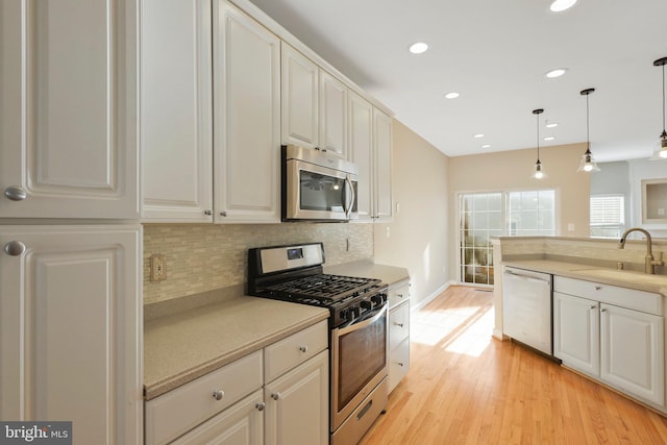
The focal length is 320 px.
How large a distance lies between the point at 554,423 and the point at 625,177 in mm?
7178

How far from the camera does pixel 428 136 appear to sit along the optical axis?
4.98 m

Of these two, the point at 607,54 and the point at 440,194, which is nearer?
the point at 607,54

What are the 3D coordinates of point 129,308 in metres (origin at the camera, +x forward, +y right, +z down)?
(0.83, -0.52, 0.22)

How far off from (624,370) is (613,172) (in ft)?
21.2

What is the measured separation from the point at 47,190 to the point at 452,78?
9.92 feet

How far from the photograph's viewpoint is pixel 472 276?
6.34 meters

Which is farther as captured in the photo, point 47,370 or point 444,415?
point 444,415

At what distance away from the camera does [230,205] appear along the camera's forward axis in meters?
1.55

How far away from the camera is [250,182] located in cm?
165

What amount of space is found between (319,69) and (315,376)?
1.87 m

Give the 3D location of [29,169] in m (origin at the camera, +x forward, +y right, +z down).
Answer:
(0.68, -0.64, -0.11)

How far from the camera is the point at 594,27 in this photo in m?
2.13

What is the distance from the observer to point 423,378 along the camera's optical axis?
278cm

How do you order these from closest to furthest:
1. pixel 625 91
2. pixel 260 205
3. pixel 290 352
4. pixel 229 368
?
pixel 229 368
pixel 290 352
pixel 260 205
pixel 625 91

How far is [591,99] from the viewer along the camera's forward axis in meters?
3.45

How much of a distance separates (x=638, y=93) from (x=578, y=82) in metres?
0.84

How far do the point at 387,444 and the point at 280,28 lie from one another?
8.25 feet

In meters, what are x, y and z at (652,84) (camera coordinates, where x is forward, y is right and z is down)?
(3.07, 3.02, -1.30)

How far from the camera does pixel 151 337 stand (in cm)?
126

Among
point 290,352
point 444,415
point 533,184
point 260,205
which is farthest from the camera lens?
point 533,184

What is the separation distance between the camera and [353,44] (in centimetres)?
232

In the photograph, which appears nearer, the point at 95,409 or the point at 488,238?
the point at 95,409
